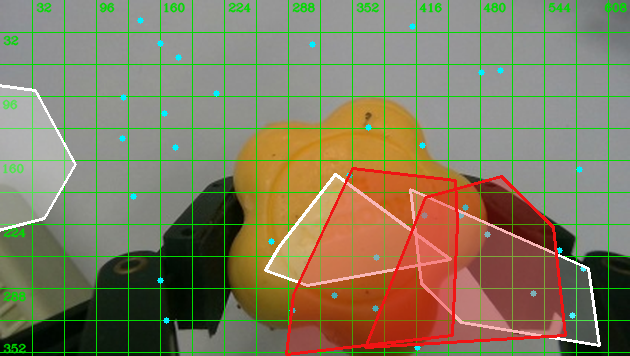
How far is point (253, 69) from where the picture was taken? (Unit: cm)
19.6 cm

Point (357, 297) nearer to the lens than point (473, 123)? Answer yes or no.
yes

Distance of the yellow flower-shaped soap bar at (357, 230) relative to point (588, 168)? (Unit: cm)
17.6 cm

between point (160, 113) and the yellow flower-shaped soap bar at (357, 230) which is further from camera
point (160, 113)

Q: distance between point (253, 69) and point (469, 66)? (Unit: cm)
13.3 cm

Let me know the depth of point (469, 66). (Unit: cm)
19.7 cm

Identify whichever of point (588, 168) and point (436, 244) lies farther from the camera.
point (588, 168)

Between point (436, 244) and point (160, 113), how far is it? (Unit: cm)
17.2 cm

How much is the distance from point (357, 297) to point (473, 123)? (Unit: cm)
15.3 cm

